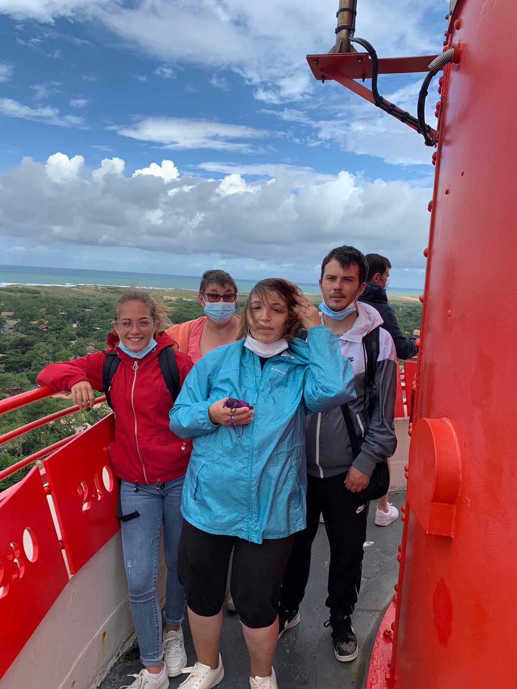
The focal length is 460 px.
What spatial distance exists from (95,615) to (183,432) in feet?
4.36

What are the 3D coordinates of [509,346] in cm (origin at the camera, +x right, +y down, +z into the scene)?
(61, 1, 112)

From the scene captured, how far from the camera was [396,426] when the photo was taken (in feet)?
17.4

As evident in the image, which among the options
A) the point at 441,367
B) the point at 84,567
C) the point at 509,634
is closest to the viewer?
the point at 509,634

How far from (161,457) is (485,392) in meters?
1.90

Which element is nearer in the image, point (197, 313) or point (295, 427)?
point (295, 427)

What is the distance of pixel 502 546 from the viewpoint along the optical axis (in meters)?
1.12

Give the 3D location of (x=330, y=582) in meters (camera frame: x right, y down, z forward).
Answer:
(0.45, 1.49, 2.88)

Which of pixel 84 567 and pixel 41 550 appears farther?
pixel 84 567

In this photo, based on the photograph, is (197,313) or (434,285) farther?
(197,313)

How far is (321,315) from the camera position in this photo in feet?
9.31

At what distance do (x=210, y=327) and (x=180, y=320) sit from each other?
0.48 m

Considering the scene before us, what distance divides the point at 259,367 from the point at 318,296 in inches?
140

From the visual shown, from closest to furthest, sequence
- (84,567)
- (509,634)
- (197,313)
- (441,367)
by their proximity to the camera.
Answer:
(509,634)
(441,367)
(84,567)
(197,313)

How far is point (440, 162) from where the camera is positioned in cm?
179

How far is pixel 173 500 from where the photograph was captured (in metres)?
2.71

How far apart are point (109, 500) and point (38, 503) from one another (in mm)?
650

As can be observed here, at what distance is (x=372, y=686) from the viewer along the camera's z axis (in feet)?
7.85

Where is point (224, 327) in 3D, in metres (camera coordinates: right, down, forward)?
(-0.25, -0.13, 3.42)

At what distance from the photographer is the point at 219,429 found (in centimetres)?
228

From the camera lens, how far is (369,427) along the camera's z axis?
258 cm

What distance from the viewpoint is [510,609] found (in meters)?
1.09

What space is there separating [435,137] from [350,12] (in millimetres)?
710
